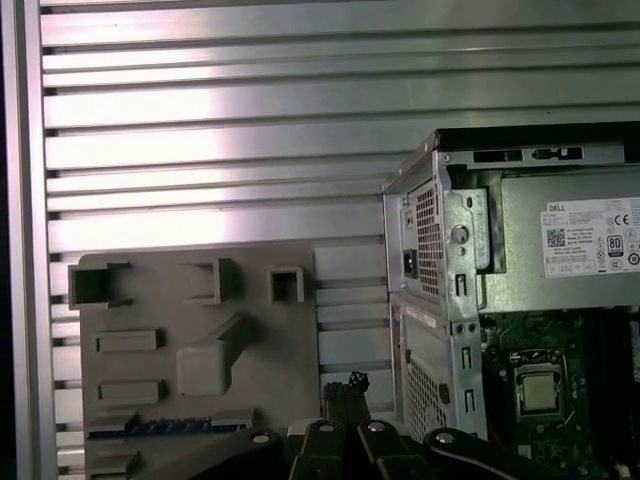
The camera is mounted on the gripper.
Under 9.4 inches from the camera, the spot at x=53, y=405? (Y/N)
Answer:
N.
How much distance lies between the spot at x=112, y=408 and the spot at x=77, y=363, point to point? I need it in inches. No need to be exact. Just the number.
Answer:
2
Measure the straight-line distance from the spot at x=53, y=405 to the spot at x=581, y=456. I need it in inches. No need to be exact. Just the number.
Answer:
19
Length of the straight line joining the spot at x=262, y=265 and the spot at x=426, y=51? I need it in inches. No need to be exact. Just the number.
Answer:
10
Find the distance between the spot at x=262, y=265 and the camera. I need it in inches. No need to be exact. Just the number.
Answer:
15
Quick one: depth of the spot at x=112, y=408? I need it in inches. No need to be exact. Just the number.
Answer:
14
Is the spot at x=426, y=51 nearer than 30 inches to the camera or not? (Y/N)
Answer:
Y.
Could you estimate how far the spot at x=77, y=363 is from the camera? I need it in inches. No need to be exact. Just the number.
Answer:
14
